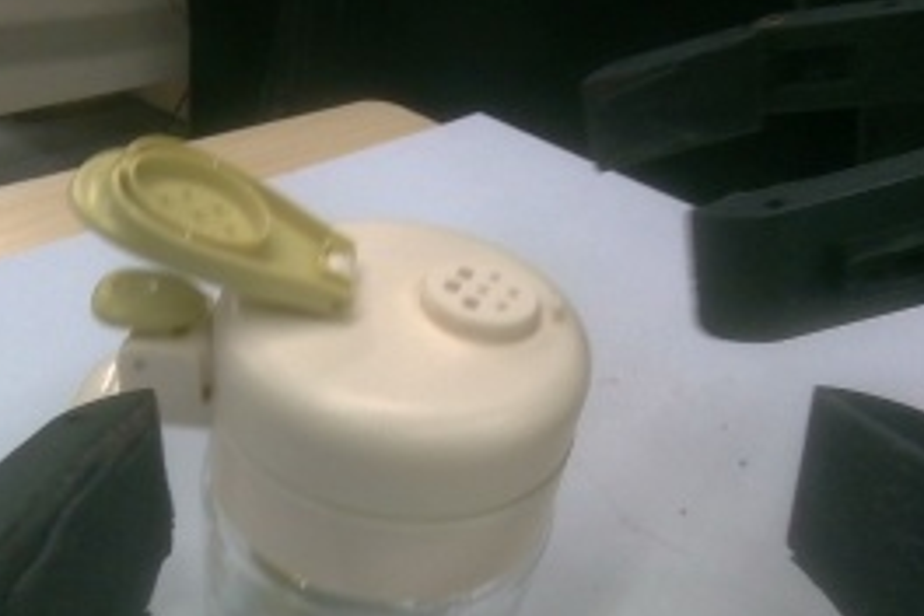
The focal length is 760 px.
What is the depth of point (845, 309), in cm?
11.6
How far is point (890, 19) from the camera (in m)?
0.157
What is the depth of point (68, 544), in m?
0.065
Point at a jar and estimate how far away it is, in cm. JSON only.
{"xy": [393, 484], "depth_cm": 13.2}
